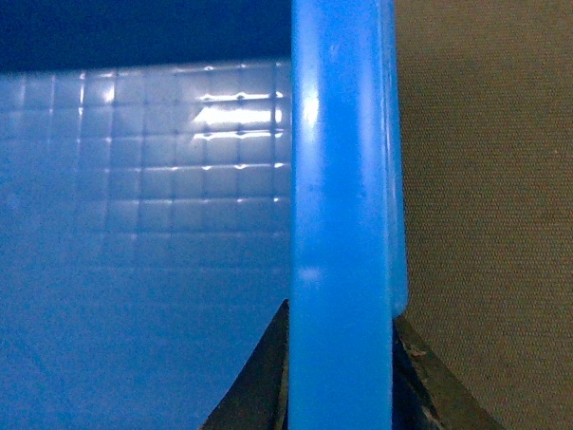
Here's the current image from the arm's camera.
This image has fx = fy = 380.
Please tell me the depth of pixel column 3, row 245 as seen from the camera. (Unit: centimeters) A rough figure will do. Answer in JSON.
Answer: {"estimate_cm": 25}
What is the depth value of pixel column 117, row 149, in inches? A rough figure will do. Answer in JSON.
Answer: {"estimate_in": 10}
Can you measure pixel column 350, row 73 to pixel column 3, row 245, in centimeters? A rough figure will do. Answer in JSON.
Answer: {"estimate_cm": 27}
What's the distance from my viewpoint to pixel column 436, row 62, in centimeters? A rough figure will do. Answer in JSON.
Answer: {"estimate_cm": 24}
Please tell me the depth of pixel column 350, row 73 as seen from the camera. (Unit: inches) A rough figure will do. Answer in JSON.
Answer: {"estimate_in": 3}
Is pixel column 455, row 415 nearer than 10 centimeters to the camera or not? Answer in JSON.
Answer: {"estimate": true}
